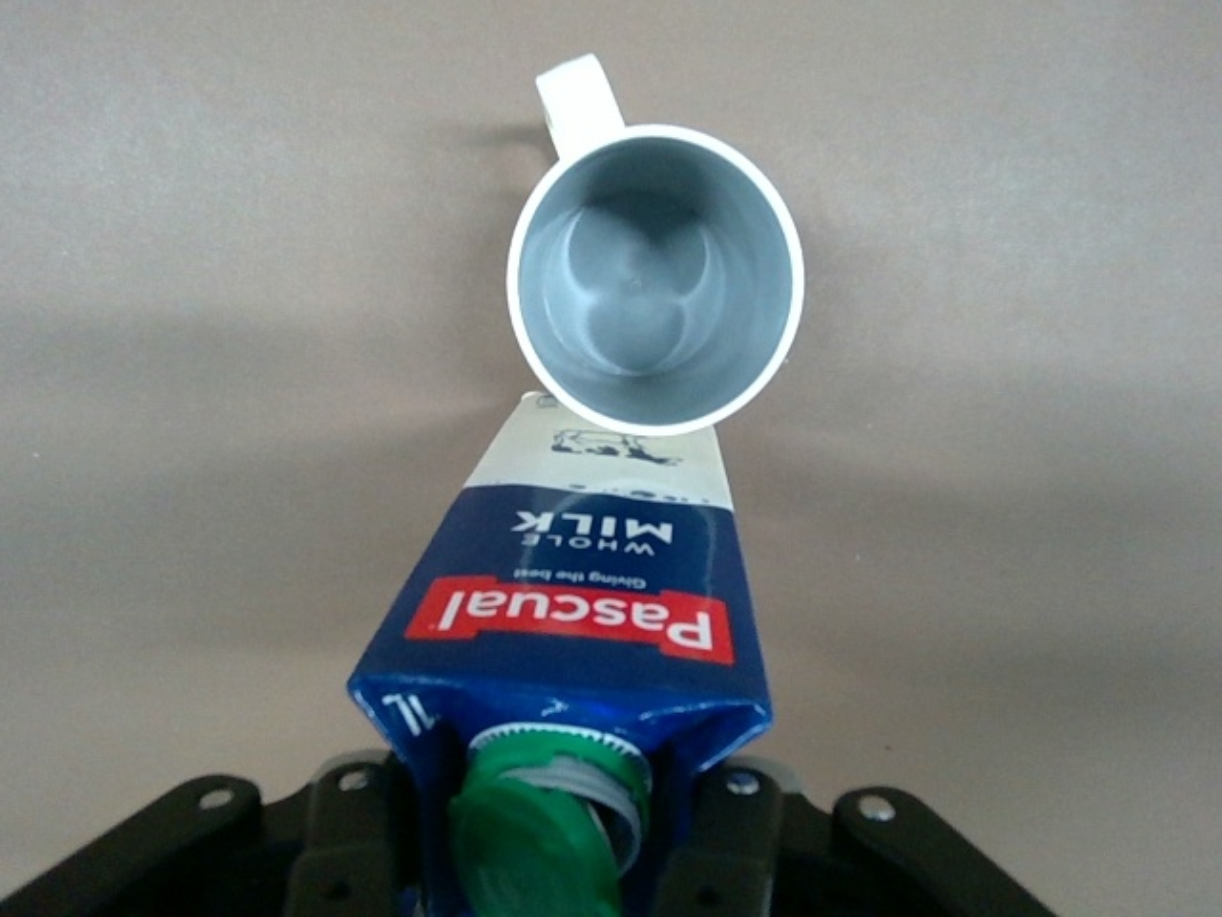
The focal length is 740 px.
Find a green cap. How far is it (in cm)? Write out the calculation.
Pixel: (531, 849)
Endpoints: (449, 820), (644, 820)
Size in pixels = 644 - 449 = 195 px
Physical size ~ 3.0 cm
Depth = focal length * physical size / size in pixels = 740 * 3.0 / 195 = 11.4 cm
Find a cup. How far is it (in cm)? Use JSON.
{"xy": [655, 276], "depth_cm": 29.2}
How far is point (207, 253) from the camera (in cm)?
28.5
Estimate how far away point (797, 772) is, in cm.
34.6
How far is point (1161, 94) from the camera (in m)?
0.282
